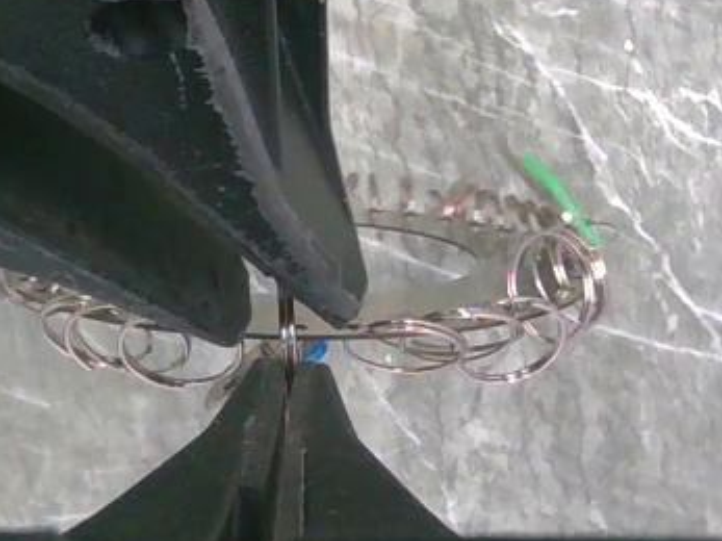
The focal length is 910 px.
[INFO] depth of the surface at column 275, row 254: 11.8 centimeters
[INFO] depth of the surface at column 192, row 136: 9.0 centimeters
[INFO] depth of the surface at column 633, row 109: 41.5 centimeters
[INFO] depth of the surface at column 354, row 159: 41.3 centimeters
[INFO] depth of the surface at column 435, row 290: 42.7 centimeters
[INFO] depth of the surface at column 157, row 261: 12.2 centimeters
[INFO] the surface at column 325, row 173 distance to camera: 13.4 centimeters
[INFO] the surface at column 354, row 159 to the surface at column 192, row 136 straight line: 32.5 centimeters
